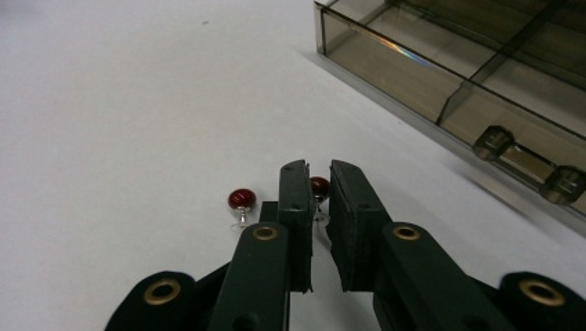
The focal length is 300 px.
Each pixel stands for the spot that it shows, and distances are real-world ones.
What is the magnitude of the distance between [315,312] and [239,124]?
0.092m

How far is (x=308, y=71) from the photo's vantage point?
16.5 centimetres

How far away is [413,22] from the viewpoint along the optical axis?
0.176m

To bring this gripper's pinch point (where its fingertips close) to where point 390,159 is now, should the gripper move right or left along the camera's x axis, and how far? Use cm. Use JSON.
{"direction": "right", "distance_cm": 3.4}

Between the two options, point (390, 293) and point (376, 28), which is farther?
point (376, 28)

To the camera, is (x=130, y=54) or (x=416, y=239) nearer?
(x=416, y=239)

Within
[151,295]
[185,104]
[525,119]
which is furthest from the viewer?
[185,104]

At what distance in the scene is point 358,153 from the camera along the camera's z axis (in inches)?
5.25

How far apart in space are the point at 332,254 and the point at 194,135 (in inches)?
3.54

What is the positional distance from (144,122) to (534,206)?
180 mm

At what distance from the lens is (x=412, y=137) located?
13.5 cm

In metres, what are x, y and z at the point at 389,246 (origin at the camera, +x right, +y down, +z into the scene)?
(0.020, 0.017, 0.062)

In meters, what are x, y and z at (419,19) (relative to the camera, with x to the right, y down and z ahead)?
(0.075, -0.086, 0.177)

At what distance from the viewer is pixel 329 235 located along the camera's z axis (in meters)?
0.098

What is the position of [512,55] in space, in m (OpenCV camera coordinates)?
(0.111, -0.055, 0.150)

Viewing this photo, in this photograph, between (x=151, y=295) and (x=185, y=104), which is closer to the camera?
(x=151, y=295)

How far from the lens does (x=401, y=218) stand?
0.116 m

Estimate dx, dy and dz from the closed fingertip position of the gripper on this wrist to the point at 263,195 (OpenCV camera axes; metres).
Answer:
(-0.021, 0.006, 0.015)

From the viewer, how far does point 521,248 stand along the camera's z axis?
0.346 feet

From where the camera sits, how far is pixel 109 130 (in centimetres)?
15.7

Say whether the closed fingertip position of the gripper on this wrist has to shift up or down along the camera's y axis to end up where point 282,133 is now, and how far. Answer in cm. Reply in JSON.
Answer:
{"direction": "up", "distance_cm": 2.2}

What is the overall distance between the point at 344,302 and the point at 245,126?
0.091 metres

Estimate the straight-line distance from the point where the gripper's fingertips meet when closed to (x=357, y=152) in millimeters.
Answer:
32

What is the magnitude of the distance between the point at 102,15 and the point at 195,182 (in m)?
0.177

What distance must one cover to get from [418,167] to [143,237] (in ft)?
0.387

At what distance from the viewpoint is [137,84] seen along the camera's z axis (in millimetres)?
175

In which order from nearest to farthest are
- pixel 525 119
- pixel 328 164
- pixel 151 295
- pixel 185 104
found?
pixel 151 295 < pixel 525 119 < pixel 328 164 < pixel 185 104
